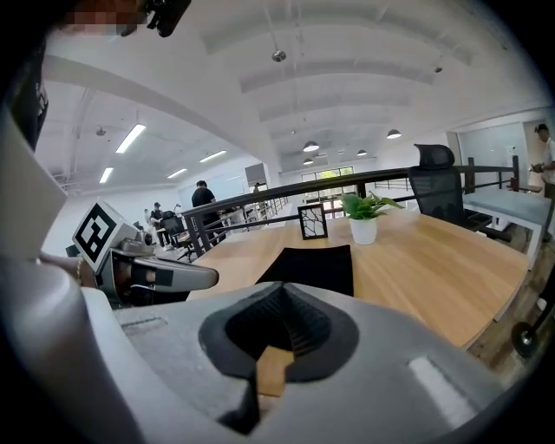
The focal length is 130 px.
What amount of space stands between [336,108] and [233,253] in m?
5.153

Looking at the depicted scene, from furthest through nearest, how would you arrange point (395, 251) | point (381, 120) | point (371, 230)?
point (381, 120), point (371, 230), point (395, 251)

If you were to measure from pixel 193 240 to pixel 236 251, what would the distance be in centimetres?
89.5

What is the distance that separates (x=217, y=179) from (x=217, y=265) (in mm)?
5628

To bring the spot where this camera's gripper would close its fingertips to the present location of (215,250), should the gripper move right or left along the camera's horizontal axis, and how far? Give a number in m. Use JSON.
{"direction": "left", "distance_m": 0.356}

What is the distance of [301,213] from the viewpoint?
1.819 ft

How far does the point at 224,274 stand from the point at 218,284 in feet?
0.192

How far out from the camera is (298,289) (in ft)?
0.299

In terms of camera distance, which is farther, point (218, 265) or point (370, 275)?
point (218, 265)

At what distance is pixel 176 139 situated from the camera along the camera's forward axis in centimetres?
306.5

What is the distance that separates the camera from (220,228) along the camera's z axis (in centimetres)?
107.7

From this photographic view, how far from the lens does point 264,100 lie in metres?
2.866

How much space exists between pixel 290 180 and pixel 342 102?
14.256 feet

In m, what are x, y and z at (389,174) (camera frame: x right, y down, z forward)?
(0.780, -0.309, 0.761)

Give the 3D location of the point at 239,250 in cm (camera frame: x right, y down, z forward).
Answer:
(-20.0, 15.7, 60.4)

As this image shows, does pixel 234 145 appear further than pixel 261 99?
No

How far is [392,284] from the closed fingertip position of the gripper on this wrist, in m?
0.284

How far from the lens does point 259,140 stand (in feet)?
12.368

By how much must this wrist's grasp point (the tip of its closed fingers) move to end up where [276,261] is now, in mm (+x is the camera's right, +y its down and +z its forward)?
(-11, 96, 324)

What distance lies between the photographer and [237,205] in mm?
1013

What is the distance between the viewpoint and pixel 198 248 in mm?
1206

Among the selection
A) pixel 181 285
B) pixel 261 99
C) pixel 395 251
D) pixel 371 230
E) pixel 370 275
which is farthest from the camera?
pixel 261 99

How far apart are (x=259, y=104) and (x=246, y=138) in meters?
1.349

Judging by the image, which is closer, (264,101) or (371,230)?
(371,230)

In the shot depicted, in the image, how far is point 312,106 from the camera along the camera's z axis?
329.4 centimetres

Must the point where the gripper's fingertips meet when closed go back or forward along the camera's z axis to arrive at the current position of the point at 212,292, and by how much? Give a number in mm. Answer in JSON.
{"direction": "forward", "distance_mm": 216}

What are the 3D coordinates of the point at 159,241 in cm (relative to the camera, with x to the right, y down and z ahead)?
(-383.8, 75.8, 323.4)
